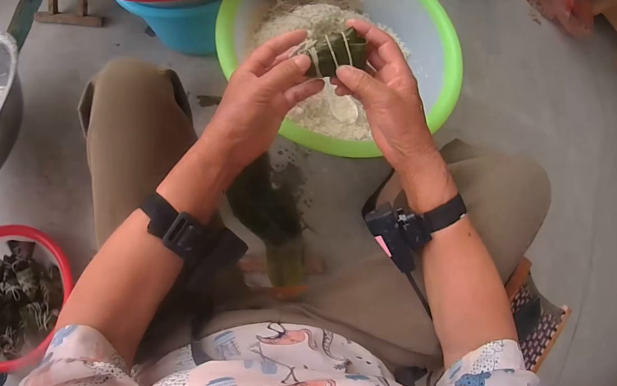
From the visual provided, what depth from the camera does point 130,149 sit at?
0.30m

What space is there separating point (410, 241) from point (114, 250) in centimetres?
27.4

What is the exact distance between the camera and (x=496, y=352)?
278 millimetres

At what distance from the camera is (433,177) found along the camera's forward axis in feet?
1.04

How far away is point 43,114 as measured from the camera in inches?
27.99

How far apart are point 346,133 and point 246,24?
24.0cm

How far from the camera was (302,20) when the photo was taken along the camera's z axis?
1.609ft

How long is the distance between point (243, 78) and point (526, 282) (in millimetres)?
626

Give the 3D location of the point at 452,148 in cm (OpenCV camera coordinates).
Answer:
(27.2, -8.6, 60.8)

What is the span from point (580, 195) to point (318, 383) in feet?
4.45

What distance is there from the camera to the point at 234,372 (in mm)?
236

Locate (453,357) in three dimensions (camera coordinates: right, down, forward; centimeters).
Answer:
(16.3, 17.5, 32.3)

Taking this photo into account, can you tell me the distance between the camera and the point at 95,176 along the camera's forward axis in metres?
0.32

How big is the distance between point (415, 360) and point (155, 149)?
379mm

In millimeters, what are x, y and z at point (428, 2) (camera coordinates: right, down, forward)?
(204, -316, 484)

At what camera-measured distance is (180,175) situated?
0.29 metres

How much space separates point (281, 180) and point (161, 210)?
0.56 meters

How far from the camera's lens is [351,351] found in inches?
13.11
